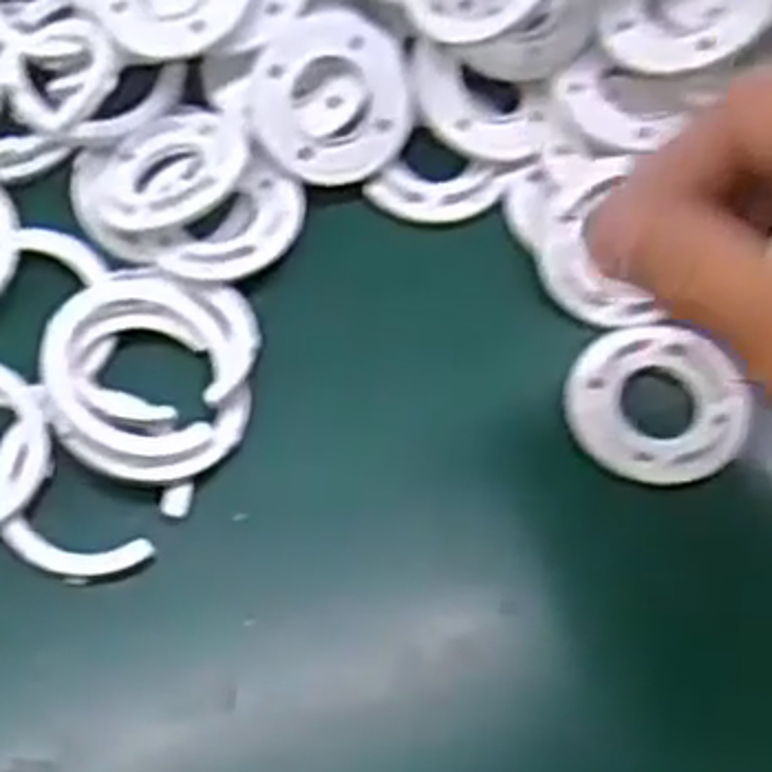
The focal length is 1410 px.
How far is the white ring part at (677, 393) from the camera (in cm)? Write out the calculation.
Edge pixels: (564, 406), (753, 406)
True size ≈ 4.9 cm
Apparent size = 753 − 564 = 189 px
Distance from the camera = focal length × true size ÷ apparent size = 1410 × 4.9 ÷ 189 = 36.6 cm
